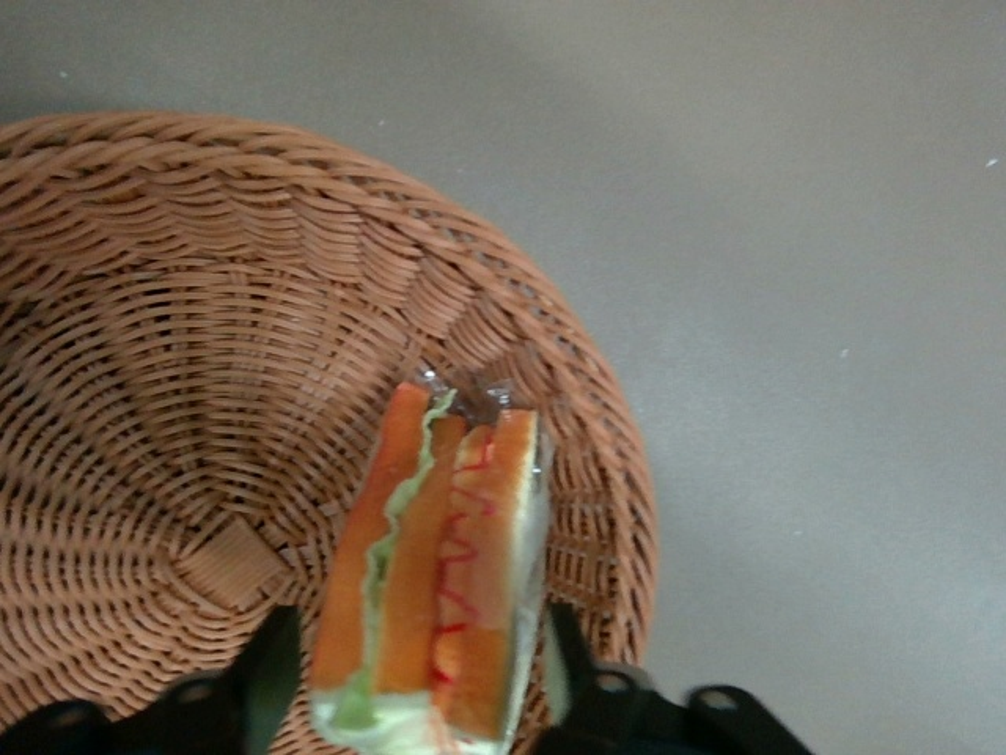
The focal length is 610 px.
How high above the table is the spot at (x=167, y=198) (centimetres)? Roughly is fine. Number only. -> 4
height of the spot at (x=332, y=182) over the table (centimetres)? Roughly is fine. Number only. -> 5
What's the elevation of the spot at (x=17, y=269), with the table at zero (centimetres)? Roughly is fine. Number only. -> 2
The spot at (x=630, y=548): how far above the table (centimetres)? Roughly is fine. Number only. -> 6
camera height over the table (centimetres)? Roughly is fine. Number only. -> 24
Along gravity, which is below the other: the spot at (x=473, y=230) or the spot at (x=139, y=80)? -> spot at (x=139, y=80)
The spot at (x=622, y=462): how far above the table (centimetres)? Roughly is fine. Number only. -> 5
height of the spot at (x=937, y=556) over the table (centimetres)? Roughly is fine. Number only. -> 0
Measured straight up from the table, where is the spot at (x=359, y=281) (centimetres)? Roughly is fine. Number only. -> 2
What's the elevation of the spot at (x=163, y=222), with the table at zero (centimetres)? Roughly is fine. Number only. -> 3
